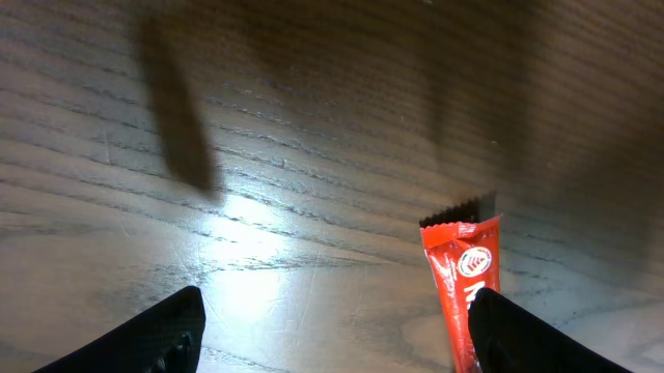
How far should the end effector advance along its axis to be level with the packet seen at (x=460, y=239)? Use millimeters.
The packet seen at (x=460, y=239) is 45 mm ahead.

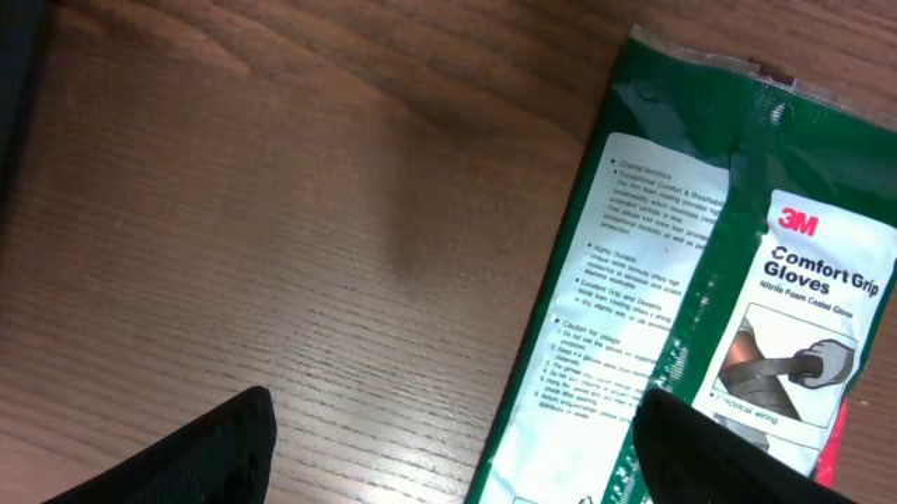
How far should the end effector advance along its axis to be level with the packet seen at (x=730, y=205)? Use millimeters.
The packet seen at (x=730, y=205) is 97 mm ahead.

